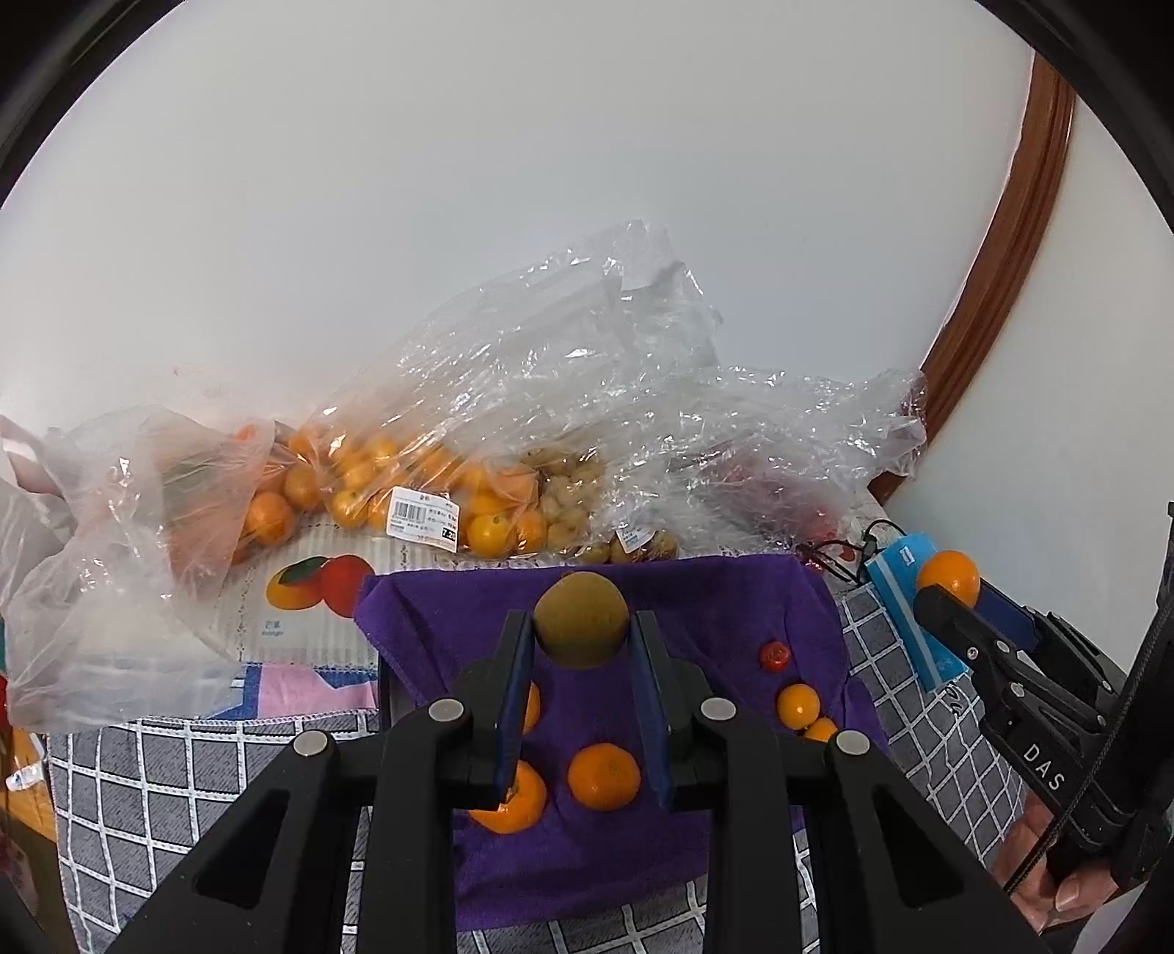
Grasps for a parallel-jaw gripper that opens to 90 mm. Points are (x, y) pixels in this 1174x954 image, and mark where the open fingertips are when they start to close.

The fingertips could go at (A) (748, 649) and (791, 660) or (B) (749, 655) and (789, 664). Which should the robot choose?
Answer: B

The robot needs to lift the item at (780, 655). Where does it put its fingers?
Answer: [[738, 658], [798, 665]]

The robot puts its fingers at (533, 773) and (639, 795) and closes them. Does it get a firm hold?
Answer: No

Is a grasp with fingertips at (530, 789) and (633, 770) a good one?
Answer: No

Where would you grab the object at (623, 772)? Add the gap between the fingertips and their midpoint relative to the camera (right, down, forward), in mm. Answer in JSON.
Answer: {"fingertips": [[572, 736], [628, 823]], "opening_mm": 63, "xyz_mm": [12, 155, 225]}

